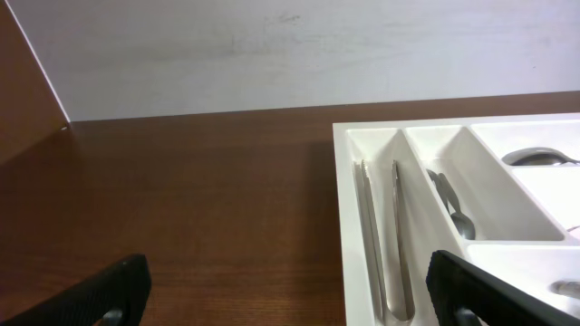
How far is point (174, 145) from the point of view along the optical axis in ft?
1.701

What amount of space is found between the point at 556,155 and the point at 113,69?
29.46 inches

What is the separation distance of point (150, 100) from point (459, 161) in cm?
58.3

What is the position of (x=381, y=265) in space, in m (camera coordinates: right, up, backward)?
(0.082, -0.094, -0.269)

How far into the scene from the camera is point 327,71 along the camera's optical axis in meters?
0.566

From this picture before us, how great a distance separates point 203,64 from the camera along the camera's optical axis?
573mm

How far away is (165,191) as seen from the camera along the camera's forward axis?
0.406 m

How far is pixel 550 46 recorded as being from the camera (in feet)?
1.684

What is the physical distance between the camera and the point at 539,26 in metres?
0.498

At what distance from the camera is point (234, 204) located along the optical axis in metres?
0.370

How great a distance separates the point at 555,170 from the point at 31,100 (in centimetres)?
83.3

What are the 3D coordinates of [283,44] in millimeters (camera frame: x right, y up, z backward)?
(-15, 221, -545)

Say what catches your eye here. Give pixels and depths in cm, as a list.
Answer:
- tray (349, 225): 25.5 cm

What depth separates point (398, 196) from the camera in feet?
1.135

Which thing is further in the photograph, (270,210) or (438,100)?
(438,100)

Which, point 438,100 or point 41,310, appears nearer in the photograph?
point 41,310

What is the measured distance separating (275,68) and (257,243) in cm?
37.3

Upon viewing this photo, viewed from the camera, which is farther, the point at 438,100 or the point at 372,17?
the point at 438,100
